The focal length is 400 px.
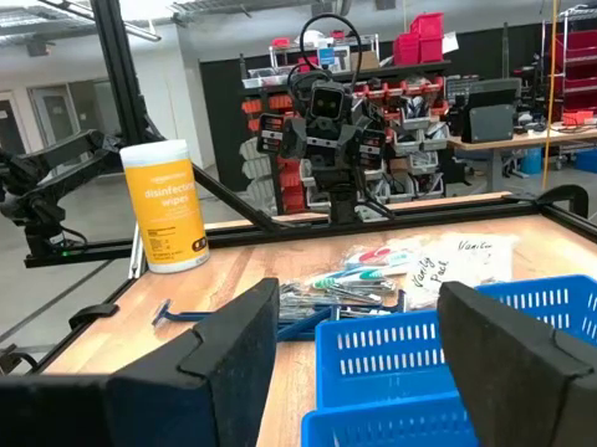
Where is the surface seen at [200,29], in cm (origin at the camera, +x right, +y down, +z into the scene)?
(-118.3, -236.9, 495.9)

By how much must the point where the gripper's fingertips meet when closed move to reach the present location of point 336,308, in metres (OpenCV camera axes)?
(0.029, 0.080, 0.361)

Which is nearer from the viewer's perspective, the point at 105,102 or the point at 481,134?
the point at 481,134

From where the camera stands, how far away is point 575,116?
2571 millimetres

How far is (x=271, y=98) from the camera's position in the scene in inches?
117.52

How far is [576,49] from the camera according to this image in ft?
11.259

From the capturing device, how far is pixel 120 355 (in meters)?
0.458

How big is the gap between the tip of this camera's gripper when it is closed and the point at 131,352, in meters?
0.429

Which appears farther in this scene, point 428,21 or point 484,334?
point 428,21

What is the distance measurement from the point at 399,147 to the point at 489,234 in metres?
1.688

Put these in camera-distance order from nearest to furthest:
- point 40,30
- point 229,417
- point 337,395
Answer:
point 229,417, point 337,395, point 40,30

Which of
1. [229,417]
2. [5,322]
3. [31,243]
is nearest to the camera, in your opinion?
[229,417]

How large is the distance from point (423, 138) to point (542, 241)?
174.7 centimetres

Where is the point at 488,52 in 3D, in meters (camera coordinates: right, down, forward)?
(2.032, -1.832, 4.206)

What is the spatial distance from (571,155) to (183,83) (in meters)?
4.532

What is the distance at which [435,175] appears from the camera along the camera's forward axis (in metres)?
2.396

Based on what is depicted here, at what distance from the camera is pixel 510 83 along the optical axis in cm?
226.4

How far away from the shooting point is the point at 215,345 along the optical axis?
6.8 cm

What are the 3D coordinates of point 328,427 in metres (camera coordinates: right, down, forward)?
(0.019, 0.126, 0.245)

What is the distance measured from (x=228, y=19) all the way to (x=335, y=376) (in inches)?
209.82

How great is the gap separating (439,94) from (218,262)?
2115 mm

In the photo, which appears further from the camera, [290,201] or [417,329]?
[290,201]

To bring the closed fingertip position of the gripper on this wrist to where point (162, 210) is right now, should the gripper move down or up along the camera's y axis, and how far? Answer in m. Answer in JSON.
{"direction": "up", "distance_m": 0.040}

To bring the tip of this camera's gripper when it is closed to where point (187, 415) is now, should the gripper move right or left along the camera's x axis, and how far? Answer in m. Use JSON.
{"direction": "left", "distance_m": 0.030}

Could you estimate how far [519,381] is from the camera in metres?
0.067

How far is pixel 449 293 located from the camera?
0.095 metres

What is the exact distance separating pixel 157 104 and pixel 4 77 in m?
1.829
